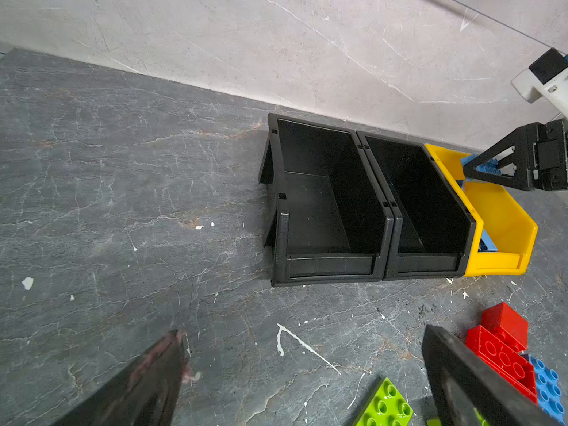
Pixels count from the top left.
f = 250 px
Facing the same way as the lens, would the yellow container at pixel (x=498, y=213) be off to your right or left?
Right.
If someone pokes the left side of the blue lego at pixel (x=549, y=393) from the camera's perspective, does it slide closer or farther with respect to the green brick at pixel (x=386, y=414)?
Farther.
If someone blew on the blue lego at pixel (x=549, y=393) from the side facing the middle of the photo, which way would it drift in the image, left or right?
Right.
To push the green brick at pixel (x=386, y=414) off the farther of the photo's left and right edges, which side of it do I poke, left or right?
Right.
